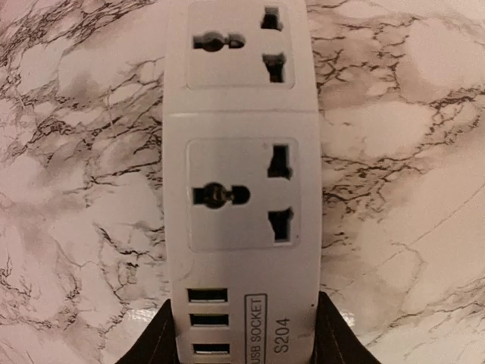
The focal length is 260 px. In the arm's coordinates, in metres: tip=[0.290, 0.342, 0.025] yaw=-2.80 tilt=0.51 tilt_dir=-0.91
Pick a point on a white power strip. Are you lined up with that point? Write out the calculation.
White power strip: pixel (243, 180)
Spot straight below the gripper: (239, 313)
Offset right in the picture ≈ 0.004 m
Offset up in the picture ≈ 0.051 m
Picture right, in the arm's axes = (cos(yaw), sin(yaw)) = (cos(-2.80), sin(-2.80)) = (-0.942, -0.335)
Picture up, in the arm's axes = (-sin(yaw), cos(yaw)) = (0.335, -0.942)
Move = offset right × picture right + offset up × picture up = 0.004 × (-0.942, -0.335) + 0.051 × (0.335, -0.942) = (0.013, -0.049) m
New position = tip + move = (0.290, 0.342) + (0.013, -0.049) = (0.303, 0.293) m
Length of the move = √(0.013² + (-0.049)²) = 0.051 m
Lined up (within 0.02 m)? 0.051 ≥ 0.02, so no
